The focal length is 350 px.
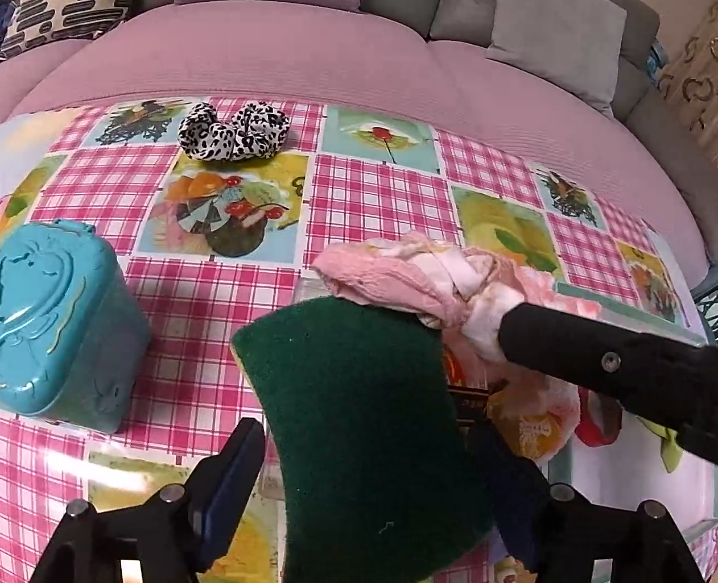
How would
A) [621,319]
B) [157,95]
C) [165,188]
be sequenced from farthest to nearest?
[157,95]
[621,319]
[165,188]

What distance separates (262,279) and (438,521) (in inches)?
7.02

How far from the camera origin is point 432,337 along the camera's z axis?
118 mm

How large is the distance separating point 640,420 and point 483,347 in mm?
268

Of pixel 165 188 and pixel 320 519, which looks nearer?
pixel 320 519

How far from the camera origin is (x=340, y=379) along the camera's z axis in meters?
0.10

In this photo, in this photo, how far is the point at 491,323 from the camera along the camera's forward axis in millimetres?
105

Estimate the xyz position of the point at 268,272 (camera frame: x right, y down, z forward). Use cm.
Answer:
(-6.0, -1.3, 22.6)

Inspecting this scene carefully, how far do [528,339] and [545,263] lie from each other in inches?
9.63

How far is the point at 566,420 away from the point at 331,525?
0.455 feet

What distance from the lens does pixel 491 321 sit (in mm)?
105

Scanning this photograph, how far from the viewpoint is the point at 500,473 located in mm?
83

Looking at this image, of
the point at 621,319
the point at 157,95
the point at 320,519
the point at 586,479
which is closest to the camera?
the point at 320,519

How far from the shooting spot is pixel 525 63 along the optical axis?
0.64 metres

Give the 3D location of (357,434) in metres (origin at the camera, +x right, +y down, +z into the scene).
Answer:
(0.000, 0.042, 0.097)

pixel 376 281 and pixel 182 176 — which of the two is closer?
pixel 376 281

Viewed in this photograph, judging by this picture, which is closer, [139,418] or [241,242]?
[139,418]

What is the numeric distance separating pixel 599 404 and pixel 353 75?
48.5 cm

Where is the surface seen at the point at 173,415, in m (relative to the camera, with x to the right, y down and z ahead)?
(-0.105, 0.067, 0.167)

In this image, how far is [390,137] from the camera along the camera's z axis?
1.094 feet

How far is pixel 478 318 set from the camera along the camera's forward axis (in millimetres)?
106

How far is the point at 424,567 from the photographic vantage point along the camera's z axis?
8.0 cm

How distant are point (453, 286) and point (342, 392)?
0.153 feet
